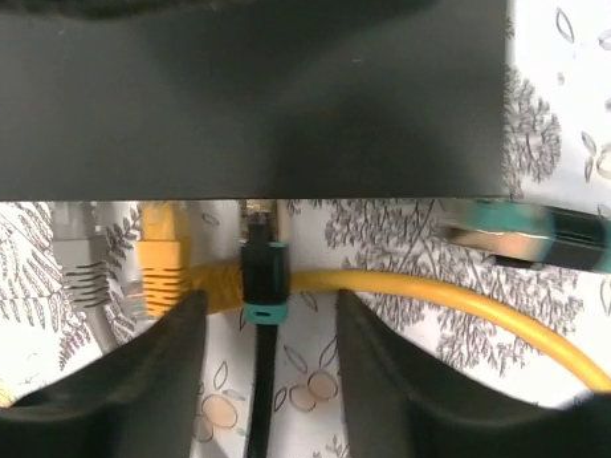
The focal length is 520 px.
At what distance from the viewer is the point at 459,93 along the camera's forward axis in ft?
0.366

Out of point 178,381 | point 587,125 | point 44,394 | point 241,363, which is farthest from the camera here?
point 241,363

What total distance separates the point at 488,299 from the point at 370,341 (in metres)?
0.056

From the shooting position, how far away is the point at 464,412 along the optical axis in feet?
0.224

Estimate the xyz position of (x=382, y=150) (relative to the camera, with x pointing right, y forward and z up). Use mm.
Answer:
(17, 115, 17)

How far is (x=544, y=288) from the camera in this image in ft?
0.464

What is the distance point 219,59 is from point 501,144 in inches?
2.52

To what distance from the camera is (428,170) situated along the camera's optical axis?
4.53 inches

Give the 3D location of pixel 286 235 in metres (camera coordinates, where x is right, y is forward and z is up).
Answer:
(-0.005, 0.148, -0.002)

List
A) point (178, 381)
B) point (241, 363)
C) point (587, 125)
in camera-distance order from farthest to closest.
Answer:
point (241, 363) > point (587, 125) > point (178, 381)

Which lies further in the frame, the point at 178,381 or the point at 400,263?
the point at 400,263

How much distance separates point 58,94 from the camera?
0.127 metres

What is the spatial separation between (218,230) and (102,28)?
0.063 metres

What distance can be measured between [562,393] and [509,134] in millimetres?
72

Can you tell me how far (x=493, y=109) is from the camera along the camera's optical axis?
11.1cm

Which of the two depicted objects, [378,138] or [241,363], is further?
[241,363]

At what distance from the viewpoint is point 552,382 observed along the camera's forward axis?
14.5 cm

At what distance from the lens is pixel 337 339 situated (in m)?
0.139

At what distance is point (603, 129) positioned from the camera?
13.2cm

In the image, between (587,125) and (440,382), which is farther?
(587,125)

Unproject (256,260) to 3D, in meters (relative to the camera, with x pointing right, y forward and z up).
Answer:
(-0.013, 0.139, -0.009)

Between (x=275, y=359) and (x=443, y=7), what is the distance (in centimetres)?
10.2
